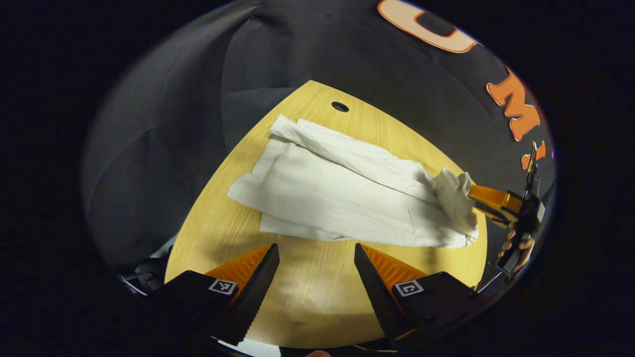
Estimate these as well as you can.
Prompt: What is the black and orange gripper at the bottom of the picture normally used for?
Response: Grasping and holding things

Prompt: Let me check the distance from the point seen at (327, 198) to the spot at pixel (437, 136).
Response: 63.8 centimeters

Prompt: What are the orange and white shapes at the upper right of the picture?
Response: Large letters

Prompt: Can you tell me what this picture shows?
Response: A wide-angle view shows a pale fabric item spread on a light wooden table, with black and orange gripper jaws in front and another gripper at the right holding part of the fabric.

